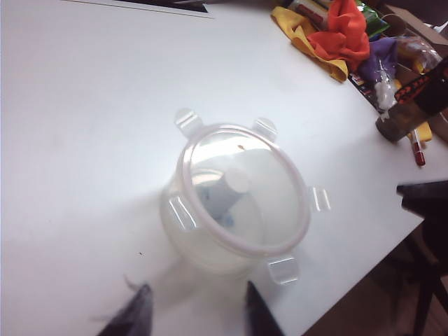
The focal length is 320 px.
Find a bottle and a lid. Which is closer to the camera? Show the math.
Bottle: pixel (422, 98), depth ≈ 67.3 cm
Lid: pixel (246, 190), depth ≈ 34.5 cm
Depths: 34.5 < 67.3
Closer: lid
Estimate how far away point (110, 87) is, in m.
0.421
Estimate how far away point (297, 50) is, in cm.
77.6
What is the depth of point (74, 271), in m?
0.283
